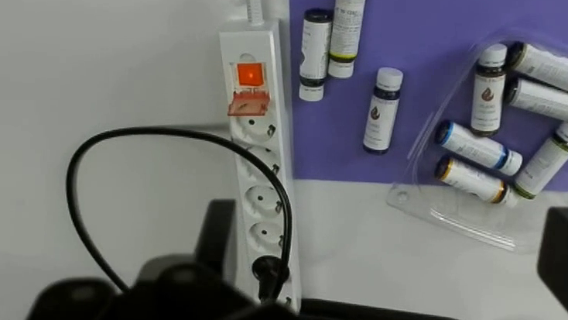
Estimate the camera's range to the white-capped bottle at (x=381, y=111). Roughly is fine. 502 millimetres
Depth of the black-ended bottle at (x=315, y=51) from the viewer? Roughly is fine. 485 millimetres
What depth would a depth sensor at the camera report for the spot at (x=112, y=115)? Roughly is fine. 575 millimetres
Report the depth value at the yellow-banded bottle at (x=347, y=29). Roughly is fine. 471 millimetres
